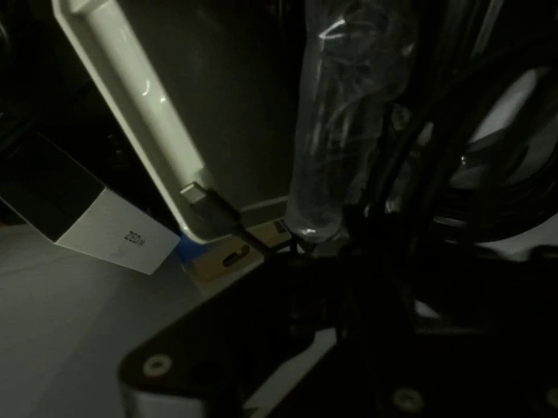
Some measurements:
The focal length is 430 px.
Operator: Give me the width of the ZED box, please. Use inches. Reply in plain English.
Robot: I'd estimate 1.8 in.
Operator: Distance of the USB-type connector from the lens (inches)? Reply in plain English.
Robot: Somewhere near 6.6 in.
